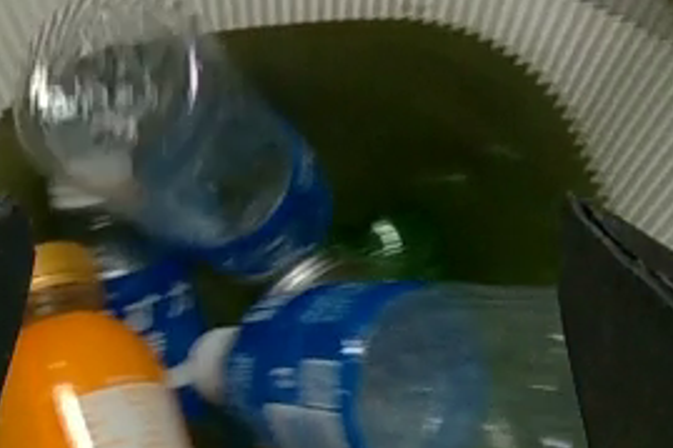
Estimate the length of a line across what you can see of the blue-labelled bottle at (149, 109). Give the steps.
True size ≈ 12.9 cm
Opposite edges: (36, 40), (328, 218)
Size in the image = √((328 - 36)² + (218 - 40)²) = 342 px
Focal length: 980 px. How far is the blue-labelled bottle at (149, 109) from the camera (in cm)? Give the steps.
Distance = focal length × true size / size in the image = 980 × 12.9 / 342 = 37.0 cm
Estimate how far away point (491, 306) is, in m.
0.299
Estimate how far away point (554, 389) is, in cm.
28.1
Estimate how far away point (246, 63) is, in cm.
38.9
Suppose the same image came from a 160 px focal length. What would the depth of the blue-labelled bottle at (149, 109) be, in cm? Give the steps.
Distance = focal length × true size / size in the image = 160 × 12.9 / 342 = 6.0 cm
